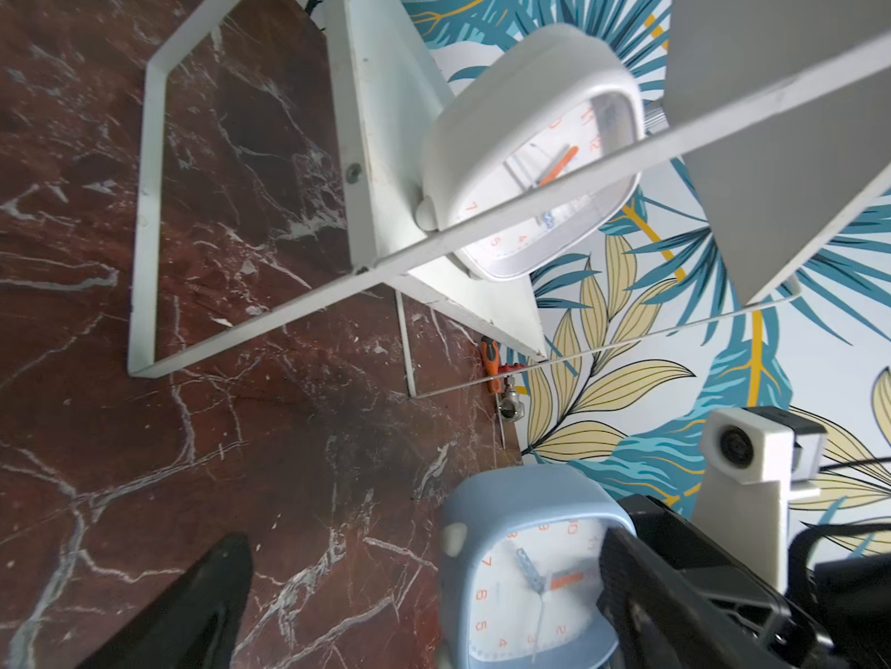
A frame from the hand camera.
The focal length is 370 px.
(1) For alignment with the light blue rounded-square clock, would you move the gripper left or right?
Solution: right
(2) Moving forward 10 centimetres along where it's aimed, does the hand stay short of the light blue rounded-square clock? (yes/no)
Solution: no
